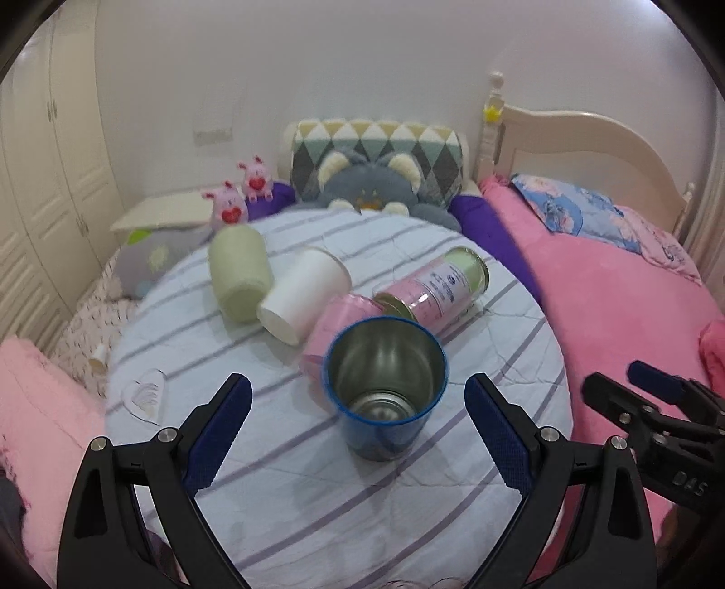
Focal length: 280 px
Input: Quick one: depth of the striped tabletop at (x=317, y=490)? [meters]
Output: 0.173
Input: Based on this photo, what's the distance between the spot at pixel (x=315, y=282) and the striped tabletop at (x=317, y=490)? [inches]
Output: 7.3
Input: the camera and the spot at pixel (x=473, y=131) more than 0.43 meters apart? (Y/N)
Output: Y.
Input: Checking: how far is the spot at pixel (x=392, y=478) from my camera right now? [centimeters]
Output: 18.0
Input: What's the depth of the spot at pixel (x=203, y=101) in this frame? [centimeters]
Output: 94.9
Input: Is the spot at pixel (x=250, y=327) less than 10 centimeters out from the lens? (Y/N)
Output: N.
